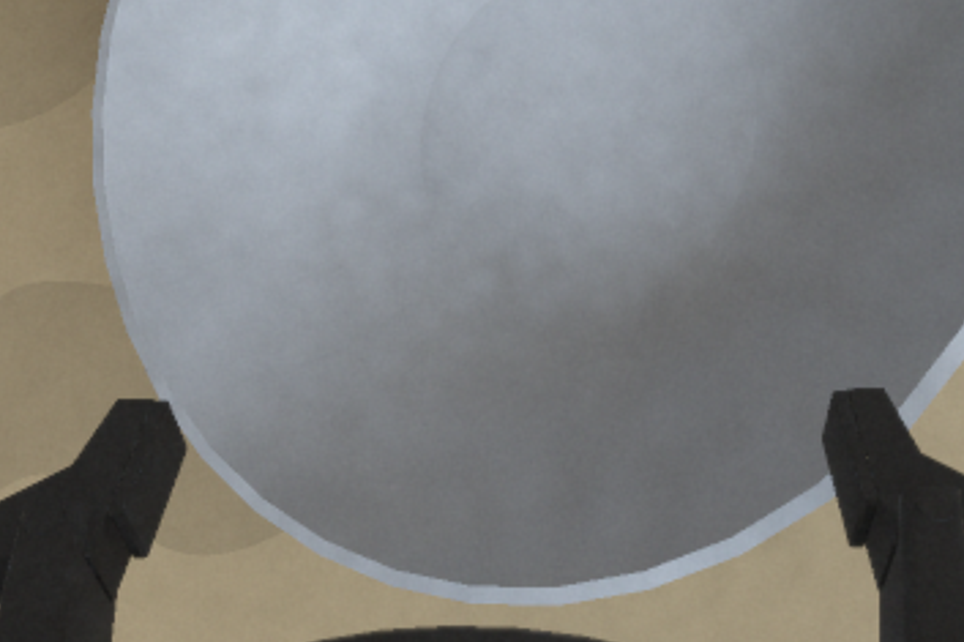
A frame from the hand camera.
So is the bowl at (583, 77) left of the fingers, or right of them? right
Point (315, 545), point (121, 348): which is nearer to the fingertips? point (315, 545)
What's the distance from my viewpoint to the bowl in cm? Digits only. 21.6
